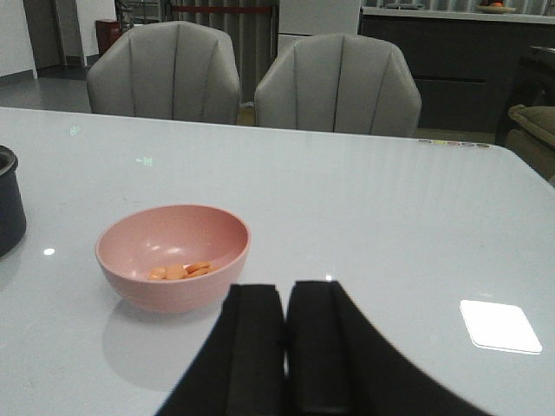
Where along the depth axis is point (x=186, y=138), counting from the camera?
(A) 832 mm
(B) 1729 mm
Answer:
(A) 832 mm
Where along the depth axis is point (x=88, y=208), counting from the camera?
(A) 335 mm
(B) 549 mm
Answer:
(B) 549 mm
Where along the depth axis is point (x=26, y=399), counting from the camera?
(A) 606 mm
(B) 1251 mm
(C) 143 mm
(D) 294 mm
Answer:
(D) 294 mm
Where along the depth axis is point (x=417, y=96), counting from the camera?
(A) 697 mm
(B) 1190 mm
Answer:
(B) 1190 mm
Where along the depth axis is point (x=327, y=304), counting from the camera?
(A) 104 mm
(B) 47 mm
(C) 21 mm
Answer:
(A) 104 mm
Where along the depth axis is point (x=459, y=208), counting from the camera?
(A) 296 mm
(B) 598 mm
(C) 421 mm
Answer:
(B) 598 mm
